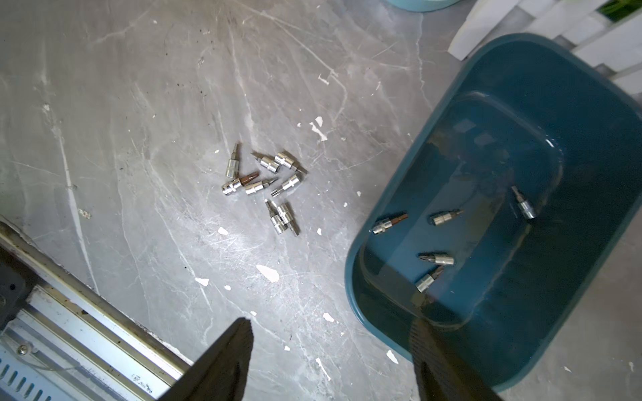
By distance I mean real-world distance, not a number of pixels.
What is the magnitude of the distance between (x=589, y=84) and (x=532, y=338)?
0.185 meters

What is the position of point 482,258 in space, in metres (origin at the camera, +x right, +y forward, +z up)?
(0.158, 0.233, -0.055)

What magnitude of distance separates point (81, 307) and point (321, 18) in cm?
38.3

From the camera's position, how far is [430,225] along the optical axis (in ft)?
0.771

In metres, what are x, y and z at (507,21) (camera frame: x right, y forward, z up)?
(0.135, 0.170, 0.127)

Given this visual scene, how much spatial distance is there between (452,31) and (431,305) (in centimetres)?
26.4

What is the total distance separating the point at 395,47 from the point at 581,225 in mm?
223

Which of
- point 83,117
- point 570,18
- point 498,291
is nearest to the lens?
point 570,18

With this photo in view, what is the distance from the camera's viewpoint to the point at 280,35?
0.235m

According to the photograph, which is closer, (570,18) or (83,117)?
(570,18)

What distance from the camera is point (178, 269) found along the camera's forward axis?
24.2 centimetres

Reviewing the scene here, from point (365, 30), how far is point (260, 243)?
0.234 meters

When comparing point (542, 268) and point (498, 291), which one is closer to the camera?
point (542, 268)

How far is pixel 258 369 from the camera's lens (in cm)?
24.4

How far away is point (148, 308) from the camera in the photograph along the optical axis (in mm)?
244

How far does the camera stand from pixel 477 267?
234mm

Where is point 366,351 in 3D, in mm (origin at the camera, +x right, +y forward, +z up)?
(41, 242, -150)

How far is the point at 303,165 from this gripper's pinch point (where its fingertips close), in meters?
0.169

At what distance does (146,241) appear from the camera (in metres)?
0.242

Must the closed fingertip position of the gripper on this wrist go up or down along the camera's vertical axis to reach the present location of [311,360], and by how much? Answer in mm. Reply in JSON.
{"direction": "down", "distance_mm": 109}

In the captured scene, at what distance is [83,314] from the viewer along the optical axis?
0.246 metres

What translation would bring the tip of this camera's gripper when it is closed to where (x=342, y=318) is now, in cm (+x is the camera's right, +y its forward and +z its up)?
(1.5, 14.6, -6.6)

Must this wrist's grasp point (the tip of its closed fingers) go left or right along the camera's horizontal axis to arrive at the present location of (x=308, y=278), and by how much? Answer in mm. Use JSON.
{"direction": "left", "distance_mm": 22}

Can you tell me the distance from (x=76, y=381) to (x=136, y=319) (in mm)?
88

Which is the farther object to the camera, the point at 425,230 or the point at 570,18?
the point at 425,230

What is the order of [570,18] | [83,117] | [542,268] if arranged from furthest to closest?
[83,117], [542,268], [570,18]

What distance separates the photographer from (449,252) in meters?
0.235
